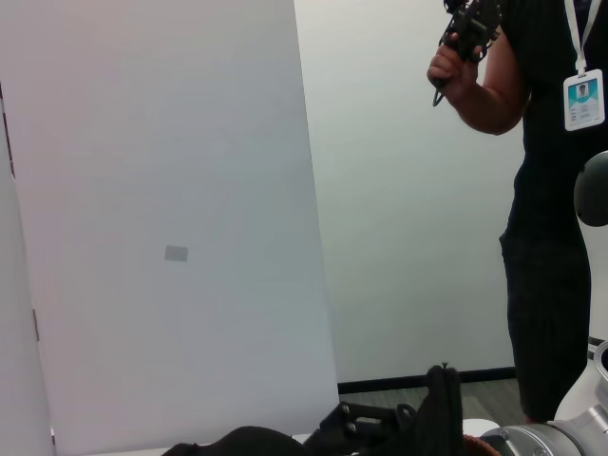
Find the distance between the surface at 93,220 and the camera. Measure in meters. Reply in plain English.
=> In camera coordinates, the surface at 93,220 has a depth of 0.81 m.
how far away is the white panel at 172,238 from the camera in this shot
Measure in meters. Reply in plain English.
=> From the viewpoint of this photo, the white panel at 172,238 is 0.82 m away.
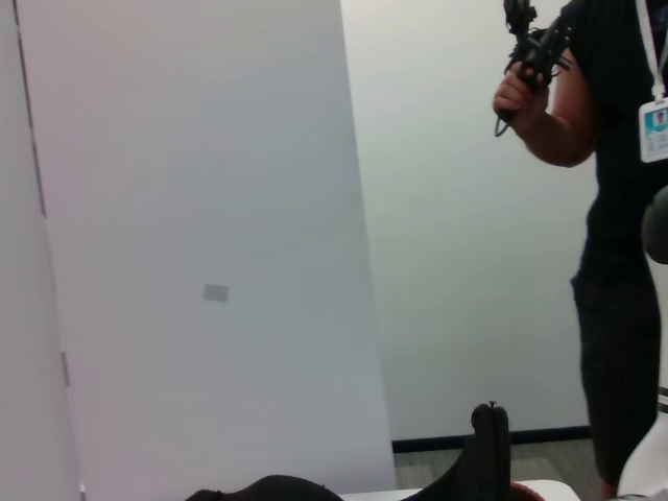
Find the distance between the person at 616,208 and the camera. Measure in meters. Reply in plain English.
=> In camera coordinates, the person at 616,208 has a depth of 1.21 m.
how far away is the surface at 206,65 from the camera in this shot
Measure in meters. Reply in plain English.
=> From the viewpoint of this photo, the surface at 206,65 is 0.82 m away.
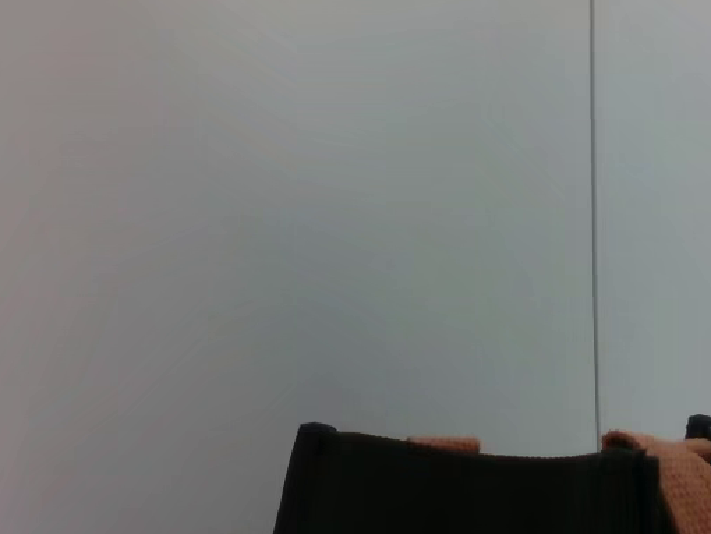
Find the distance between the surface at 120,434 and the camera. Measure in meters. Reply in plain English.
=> In camera coordinates, the surface at 120,434 has a depth of 0.48 m.
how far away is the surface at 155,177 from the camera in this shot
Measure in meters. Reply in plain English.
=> From the viewpoint of this photo, the surface at 155,177 is 0.50 m away.
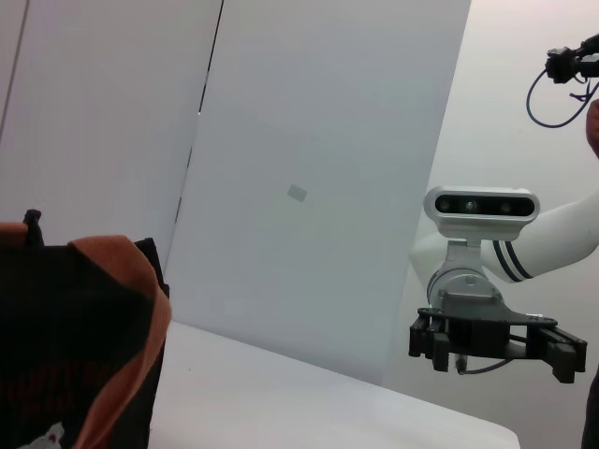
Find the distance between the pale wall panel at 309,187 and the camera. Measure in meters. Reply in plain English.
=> In camera coordinates, the pale wall panel at 309,187 has a depth of 0.97 m.
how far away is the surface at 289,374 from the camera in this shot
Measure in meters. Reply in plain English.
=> From the viewpoint of this photo, the surface at 289,374 is 0.85 m away.
